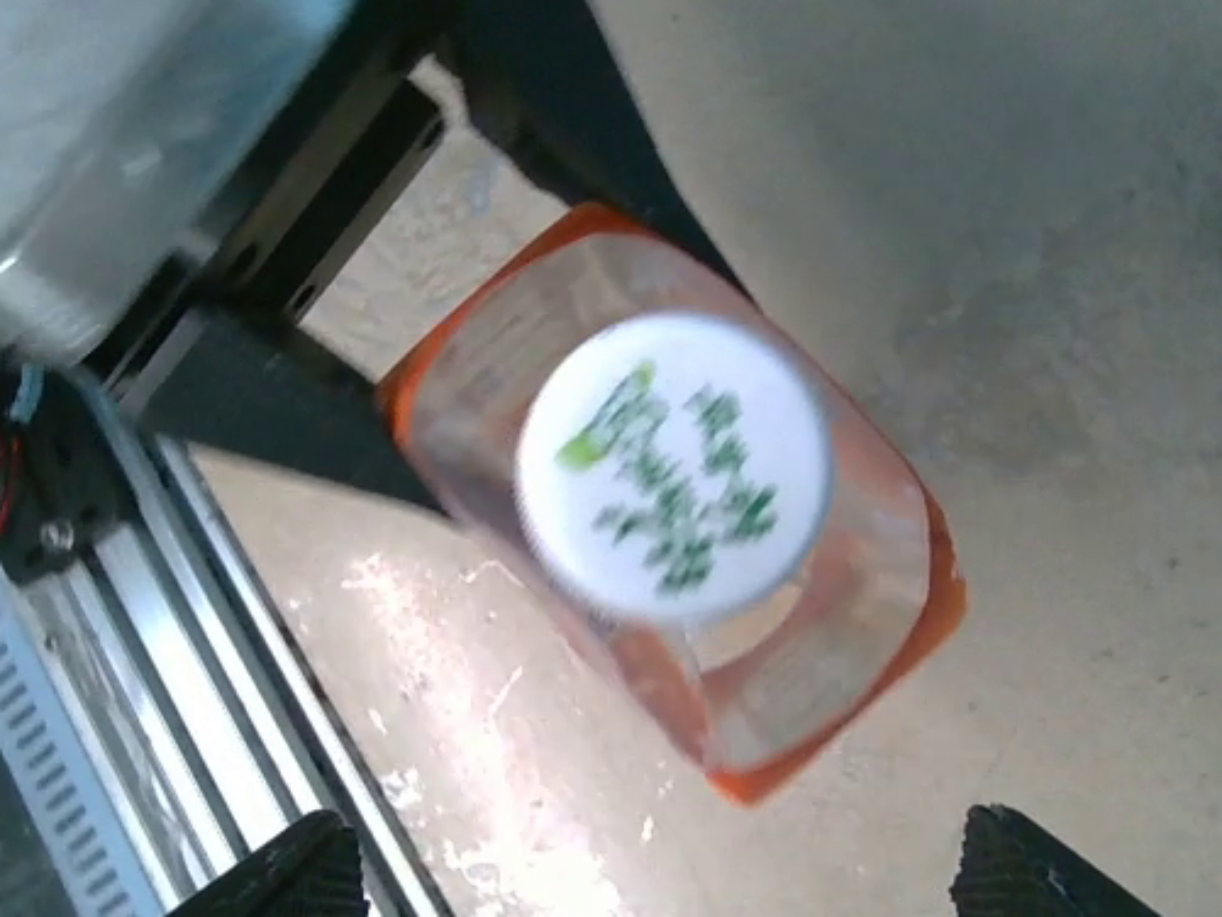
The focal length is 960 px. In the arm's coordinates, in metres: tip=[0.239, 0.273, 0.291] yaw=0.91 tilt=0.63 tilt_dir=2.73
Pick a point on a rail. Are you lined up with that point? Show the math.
Rail: at (108, 688)
Going straight down, the gripper lands at: (724, 785)
Error right in the picture ≈ -0.310 m
Error up in the picture ≈ 0.005 m
Picture right, in the arm's axes = (cos(yaw), sin(yaw)) = (cos(0.91), sin(0.91)) = (0.614, 0.790)
Picture up, in the arm's axes = (-sin(yaw), cos(yaw)) = (-0.790, 0.614)
Move = error right * picture right + error up * picture up = -0.310 * (0.614, 0.790) + 0.005 * (-0.790, 0.614) = (-0.194, -0.242) m
Target = tip + move = (0.239, 0.273) + (-0.194, -0.242) = (0.045, 0.031) m
Length of the move = sqrt((-0.194)^2 + (-0.242)^2) = 0.310 m
Lined up (within 0.02 m)? 0.310 >= 0.02, so no
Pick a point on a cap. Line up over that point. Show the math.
Cap: at (676, 469)
Going straight down, the gripper lands at: (724, 785)
Error right in the picture ≈ 0.004 m
Error up in the picture ≈ 0.037 m
Picture right, in the arm's axes = (cos(yaw), sin(yaw)) = (cos(0.91), sin(0.91)) = (0.614, 0.790)
Picture up, in the arm's axes = (-sin(yaw), cos(yaw)) = (-0.790, 0.614)
Move = error right * picture right + error up * picture up = 0.004 * (0.614, 0.790) + 0.037 * (-0.790, 0.614) = (-0.027, 0.026) m
Target = tip + move = (0.239, 0.273) + (-0.027, 0.026) = (0.212, 0.299) m
Length of the move = sqrt((-0.027)^2 + 0.026^2) = 0.037 m
Lined up to begin with (within 0.02 m)? 0.037 >= 0.02, so no
